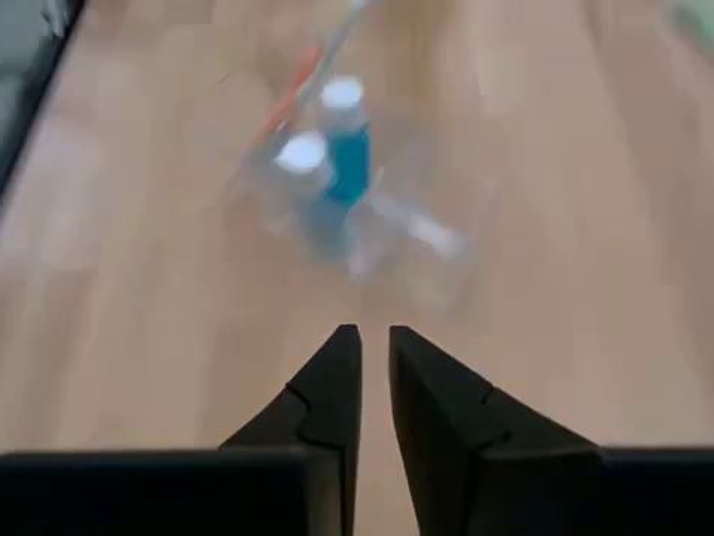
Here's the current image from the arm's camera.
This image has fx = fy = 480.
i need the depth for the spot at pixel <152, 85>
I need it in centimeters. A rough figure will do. about 41 centimeters
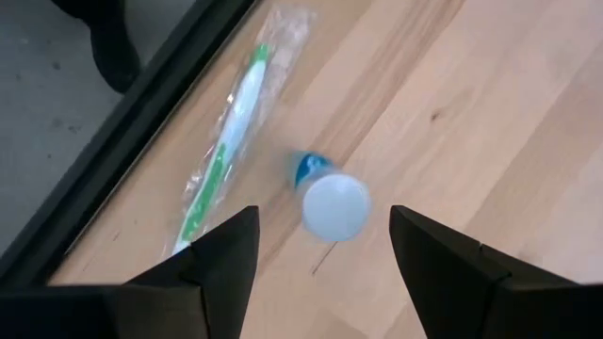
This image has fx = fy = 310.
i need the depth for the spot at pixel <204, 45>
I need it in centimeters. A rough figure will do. about 17 centimeters
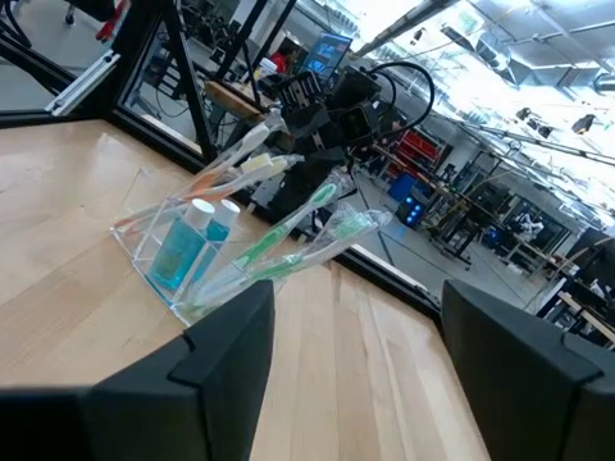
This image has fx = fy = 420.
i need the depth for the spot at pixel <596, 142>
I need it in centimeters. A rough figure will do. about 463 centimeters
